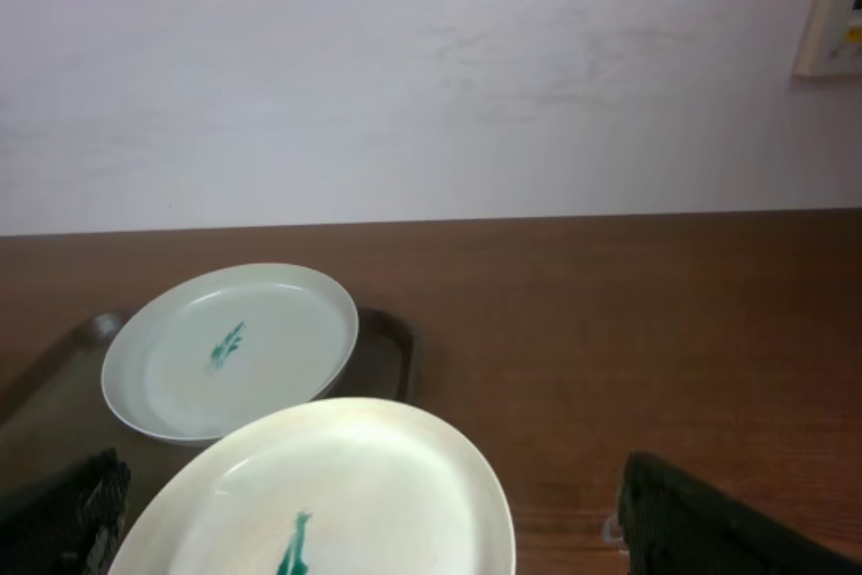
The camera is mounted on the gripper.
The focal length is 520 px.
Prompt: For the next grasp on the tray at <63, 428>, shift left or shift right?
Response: Left.

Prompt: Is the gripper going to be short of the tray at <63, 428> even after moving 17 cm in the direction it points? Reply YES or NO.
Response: YES.

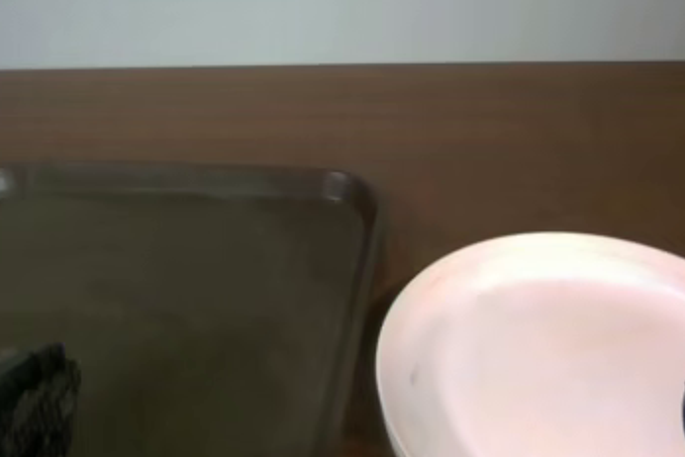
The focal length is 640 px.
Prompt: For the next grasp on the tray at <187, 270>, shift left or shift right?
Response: Left.

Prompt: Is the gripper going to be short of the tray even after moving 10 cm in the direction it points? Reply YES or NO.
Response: YES.

